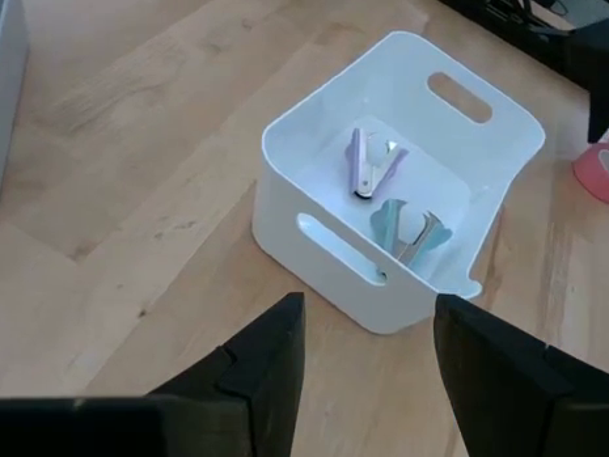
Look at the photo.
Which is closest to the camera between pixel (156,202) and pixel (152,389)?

pixel (152,389)

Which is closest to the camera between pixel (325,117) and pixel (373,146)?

pixel (325,117)

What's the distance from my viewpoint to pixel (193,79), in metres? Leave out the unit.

0.347

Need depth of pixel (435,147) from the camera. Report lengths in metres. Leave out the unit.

0.364

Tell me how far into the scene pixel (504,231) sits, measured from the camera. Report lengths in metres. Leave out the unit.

0.352

